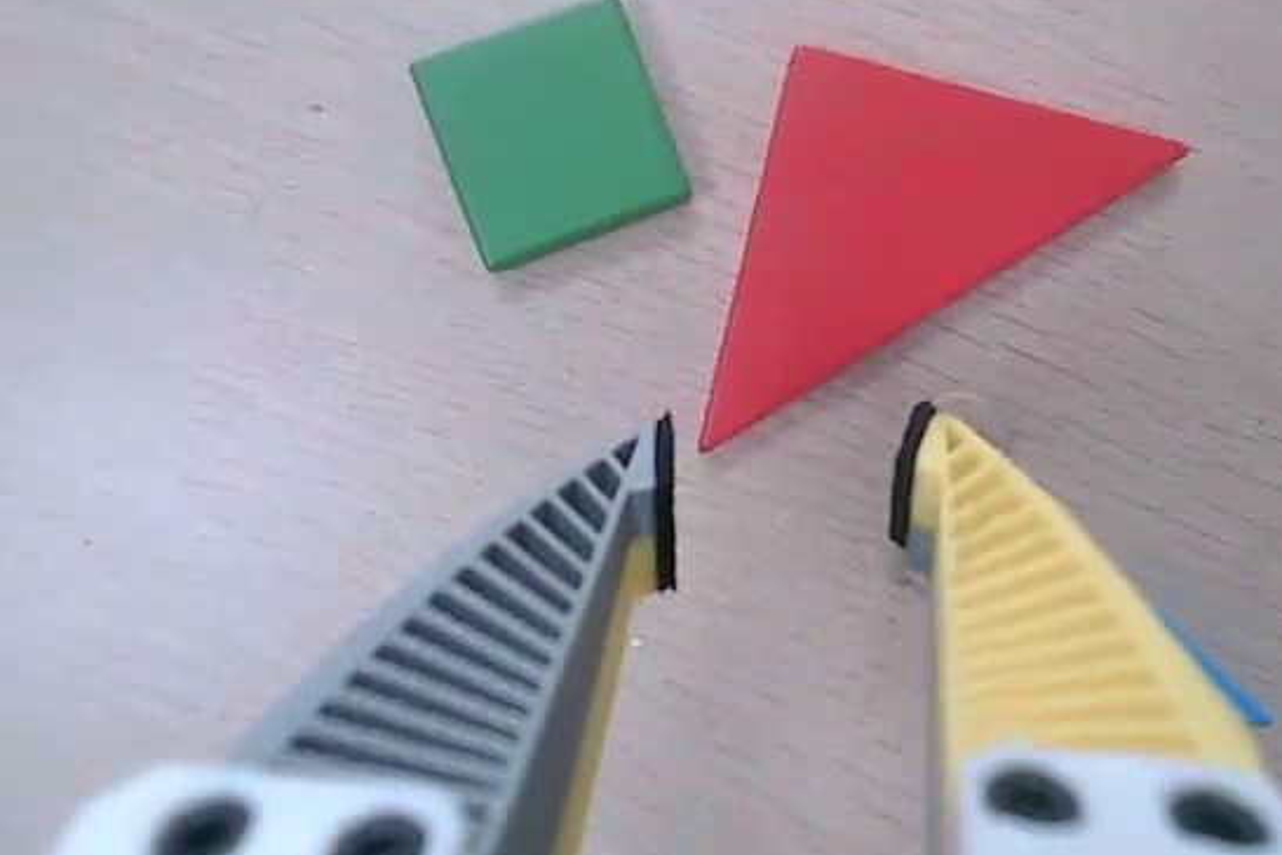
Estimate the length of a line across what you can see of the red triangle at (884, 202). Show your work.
True span ≈ 4.9 cm
Opposite edges: (791, 55), (946, 301)
Apparent span = √((946 − 791)² + (301 − 55)²) = 291 px
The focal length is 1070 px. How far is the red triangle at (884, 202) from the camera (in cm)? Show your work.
Depth = focal length × true span ÷ apparent span = 1070 × 4.9 ÷ 291 = 18.0 cm
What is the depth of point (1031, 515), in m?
0.112
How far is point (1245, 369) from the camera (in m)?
0.186
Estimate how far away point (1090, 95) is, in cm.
18.4
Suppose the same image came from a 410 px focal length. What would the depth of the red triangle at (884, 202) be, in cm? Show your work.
Depth = focal length × true span ÷ apparent span = 410 × 4.9 ÷ 291 = 6.9 cm
